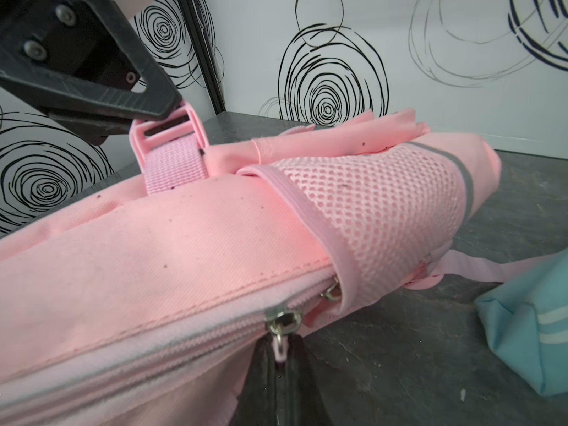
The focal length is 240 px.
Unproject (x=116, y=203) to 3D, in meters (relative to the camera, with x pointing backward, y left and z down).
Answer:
(-0.102, 0.073, -0.004)

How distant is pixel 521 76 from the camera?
37.7 centimetres

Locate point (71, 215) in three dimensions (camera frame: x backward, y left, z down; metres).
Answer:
(-0.095, 0.086, 0.001)

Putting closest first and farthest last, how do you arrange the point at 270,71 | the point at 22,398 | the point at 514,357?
the point at 22,398 → the point at 514,357 → the point at 270,71

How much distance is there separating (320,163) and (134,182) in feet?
0.281

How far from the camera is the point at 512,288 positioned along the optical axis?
0.694ft

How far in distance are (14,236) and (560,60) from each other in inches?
23.56

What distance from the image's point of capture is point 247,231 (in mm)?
86

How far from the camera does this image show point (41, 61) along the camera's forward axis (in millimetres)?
107

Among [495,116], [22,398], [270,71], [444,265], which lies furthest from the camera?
[270,71]

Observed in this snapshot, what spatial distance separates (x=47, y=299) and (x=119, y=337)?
0.028 m

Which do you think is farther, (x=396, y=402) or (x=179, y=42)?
(x=179, y=42)

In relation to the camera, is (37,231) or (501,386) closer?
(37,231)

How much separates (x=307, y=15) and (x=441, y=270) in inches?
21.87

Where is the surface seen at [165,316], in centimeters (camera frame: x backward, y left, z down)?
(-7.1, 3.6, 2.9)

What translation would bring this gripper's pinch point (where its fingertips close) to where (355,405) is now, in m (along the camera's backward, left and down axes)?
(-0.106, -0.063, 0.100)

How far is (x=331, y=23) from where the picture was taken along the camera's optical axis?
51.1cm

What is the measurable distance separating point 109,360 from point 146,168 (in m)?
0.073

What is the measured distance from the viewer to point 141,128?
113 millimetres

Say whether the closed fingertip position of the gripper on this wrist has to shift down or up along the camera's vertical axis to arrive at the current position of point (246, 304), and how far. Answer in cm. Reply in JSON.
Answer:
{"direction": "up", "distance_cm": 2.3}

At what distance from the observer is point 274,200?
9.3 cm

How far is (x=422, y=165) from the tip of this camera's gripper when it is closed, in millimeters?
95

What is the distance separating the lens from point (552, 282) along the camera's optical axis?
18.2 cm

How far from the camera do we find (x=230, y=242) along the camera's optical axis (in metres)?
0.083

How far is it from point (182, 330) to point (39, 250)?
0.062m

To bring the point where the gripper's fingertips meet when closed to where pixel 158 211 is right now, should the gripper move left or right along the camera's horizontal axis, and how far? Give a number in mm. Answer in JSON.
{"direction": "left", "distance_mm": 44}
